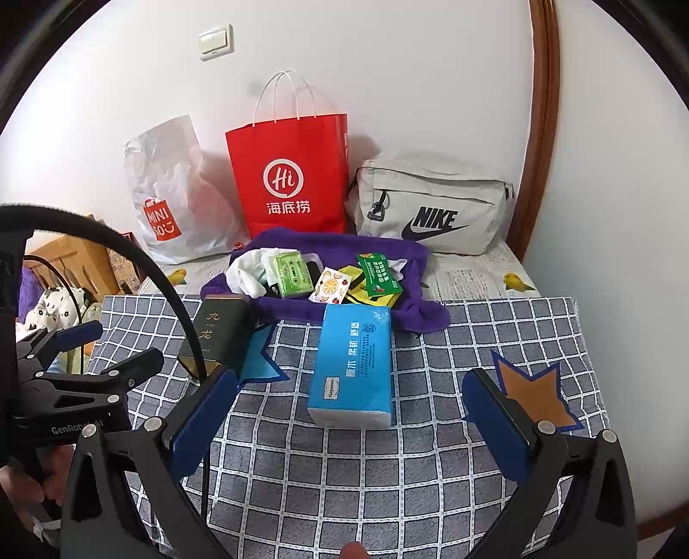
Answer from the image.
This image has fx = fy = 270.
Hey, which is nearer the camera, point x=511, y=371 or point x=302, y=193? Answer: The nearer one is point x=511, y=371.
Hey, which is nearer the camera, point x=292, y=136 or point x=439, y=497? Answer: The nearer one is point x=439, y=497.
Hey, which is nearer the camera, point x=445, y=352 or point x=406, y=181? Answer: The nearer one is point x=445, y=352.
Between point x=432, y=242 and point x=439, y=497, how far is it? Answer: It comes to 18.2 in.
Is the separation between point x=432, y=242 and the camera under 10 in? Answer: no
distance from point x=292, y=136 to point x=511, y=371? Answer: Close to 21.6 in.
